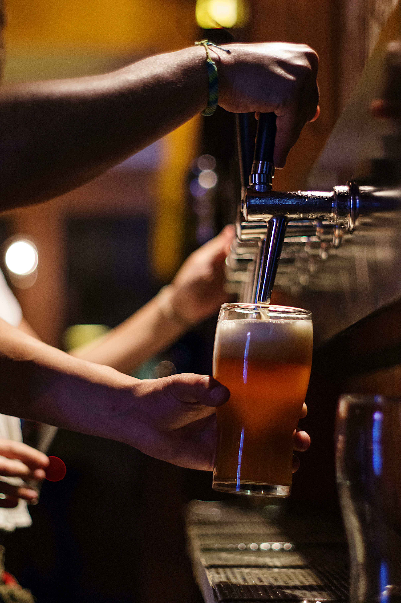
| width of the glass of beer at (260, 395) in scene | 0.08 m. |
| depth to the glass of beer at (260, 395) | 0.68 m. |
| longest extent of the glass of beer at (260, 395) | 0.15 m. |
